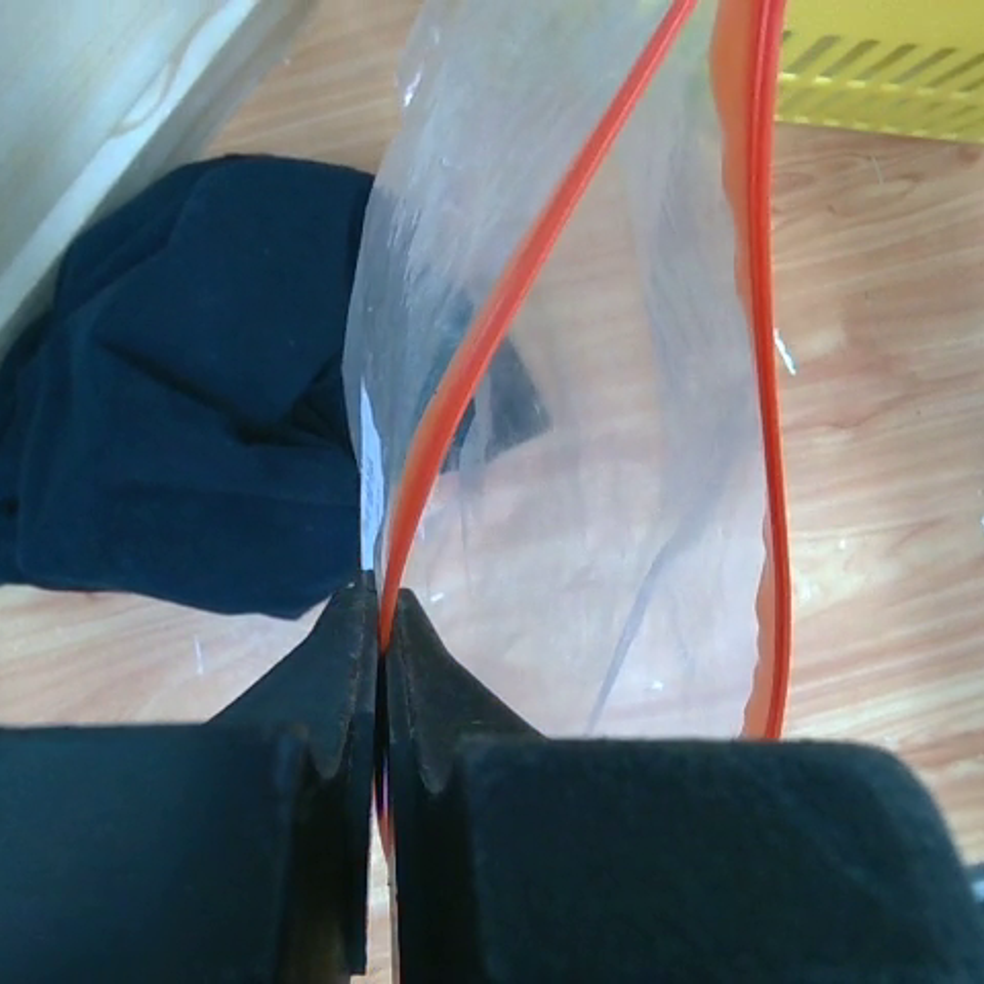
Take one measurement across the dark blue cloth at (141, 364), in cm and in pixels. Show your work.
Physical span ≈ 18.1 cm
Endpoints: (134, 590), (147, 189)
Span in the image = √((147 − 134)² + (590 − 189)²) = 401 px
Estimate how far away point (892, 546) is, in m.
0.419
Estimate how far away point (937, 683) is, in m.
0.423
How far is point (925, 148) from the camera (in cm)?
40.7
